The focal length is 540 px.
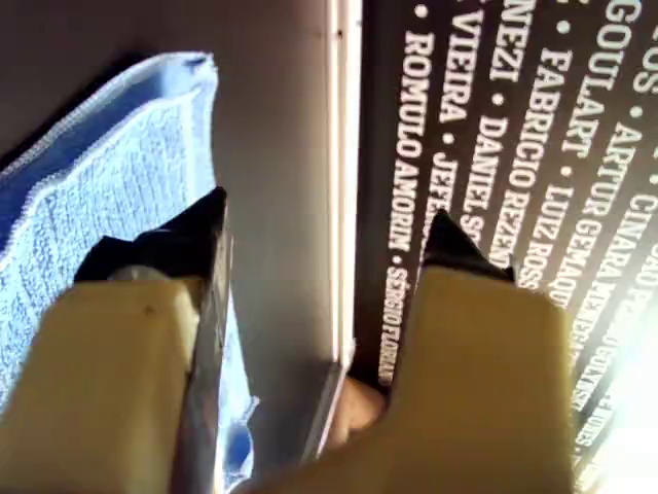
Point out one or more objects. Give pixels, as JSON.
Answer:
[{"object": "cloth", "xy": [93, 186]}]

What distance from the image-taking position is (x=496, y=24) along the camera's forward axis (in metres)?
0.504

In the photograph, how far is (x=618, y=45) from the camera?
0.488 metres

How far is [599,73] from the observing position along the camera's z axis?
1.669ft

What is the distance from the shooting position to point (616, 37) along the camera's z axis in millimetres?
483

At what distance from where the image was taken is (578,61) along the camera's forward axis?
0.506 metres
